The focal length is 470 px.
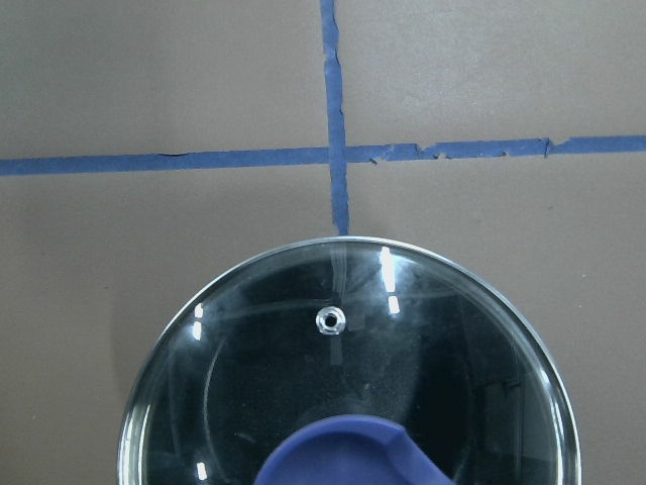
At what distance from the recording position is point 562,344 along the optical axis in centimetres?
27.2

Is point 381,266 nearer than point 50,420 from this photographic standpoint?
Yes

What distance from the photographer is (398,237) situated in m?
0.28

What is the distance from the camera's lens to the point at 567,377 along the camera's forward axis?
0.889 ft

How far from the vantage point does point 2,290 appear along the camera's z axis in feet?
0.89

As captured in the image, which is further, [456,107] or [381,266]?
[456,107]

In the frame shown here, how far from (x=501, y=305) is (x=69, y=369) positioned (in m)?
0.24

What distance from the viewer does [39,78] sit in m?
0.28

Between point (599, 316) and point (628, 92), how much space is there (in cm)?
13.6

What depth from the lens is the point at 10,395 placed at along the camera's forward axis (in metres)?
0.27

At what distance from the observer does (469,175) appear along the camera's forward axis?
0.28m

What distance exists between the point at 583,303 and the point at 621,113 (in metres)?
0.12

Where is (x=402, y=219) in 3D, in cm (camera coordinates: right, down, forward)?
(4.6, -1.5, 27.6)

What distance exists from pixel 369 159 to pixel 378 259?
7.7 centimetres

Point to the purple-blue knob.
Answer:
(348, 457)

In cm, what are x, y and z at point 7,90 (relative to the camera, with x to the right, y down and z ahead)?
(-19.0, -9.3, 28.0)

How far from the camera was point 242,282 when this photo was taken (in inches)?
9.11
